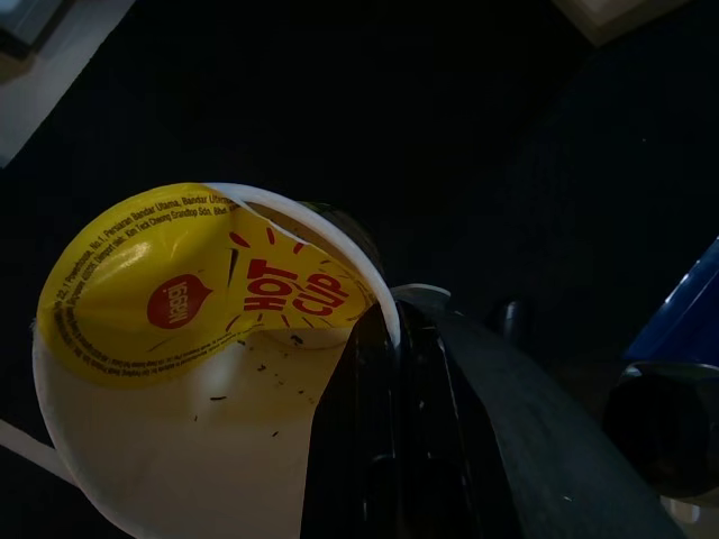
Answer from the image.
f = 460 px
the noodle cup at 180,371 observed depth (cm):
12.3
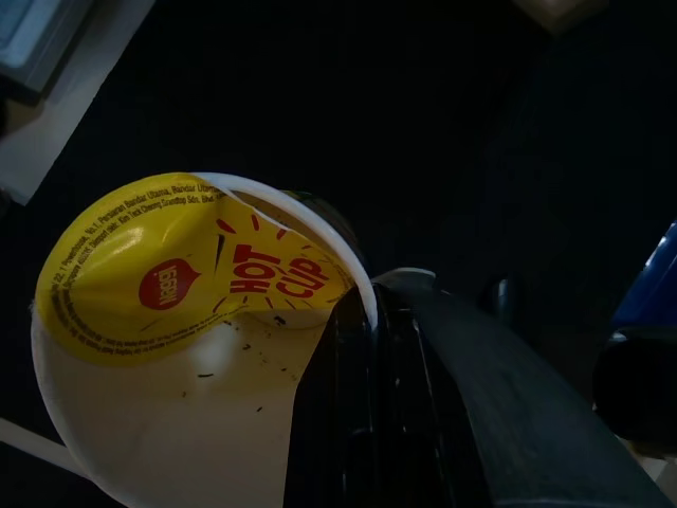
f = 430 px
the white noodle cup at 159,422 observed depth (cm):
12.2
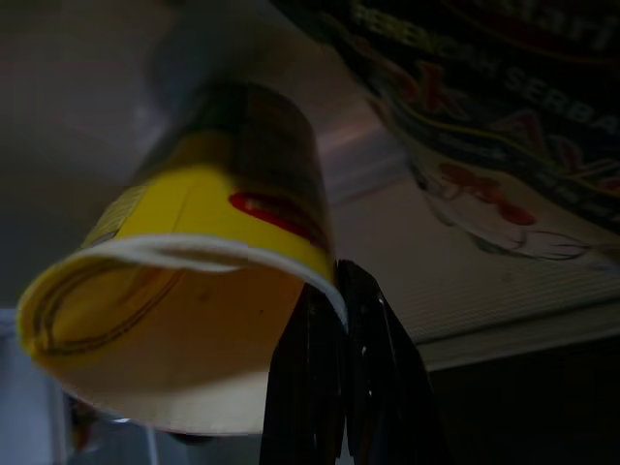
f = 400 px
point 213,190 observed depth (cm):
9.3
